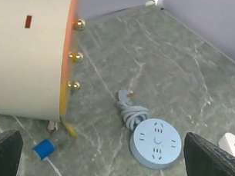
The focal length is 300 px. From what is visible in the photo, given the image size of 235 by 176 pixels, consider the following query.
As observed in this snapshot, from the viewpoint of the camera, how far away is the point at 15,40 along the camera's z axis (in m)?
0.437

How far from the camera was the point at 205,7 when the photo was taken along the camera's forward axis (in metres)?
0.949

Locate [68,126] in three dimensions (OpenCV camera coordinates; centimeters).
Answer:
(-10.1, 7.9, 61.3)

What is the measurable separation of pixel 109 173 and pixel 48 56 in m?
0.256

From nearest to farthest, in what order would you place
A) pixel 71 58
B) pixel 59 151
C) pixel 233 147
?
1. pixel 71 58
2. pixel 59 151
3. pixel 233 147

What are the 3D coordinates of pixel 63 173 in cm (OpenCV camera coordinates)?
(-9.9, 15.9, 54.6)

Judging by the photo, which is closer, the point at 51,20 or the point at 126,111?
the point at 51,20

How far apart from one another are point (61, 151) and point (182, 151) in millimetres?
250

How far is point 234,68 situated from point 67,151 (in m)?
0.544

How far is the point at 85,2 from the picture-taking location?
834 mm

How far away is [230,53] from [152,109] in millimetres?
397

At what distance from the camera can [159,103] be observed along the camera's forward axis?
2.342 feet

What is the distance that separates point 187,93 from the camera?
29.73 inches

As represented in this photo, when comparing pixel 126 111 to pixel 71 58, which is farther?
pixel 126 111

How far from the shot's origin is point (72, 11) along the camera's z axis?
0.465 m

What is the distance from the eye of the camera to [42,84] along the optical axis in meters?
0.459

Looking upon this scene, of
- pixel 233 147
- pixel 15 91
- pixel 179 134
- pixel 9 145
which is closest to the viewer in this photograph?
pixel 9 145

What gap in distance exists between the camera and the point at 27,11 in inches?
17.66

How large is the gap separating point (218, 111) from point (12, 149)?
0.660 metres

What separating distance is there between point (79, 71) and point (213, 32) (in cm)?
47.5

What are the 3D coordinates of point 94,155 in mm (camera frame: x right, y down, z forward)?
(-45, 133, 584)

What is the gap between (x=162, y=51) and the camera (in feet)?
2.789
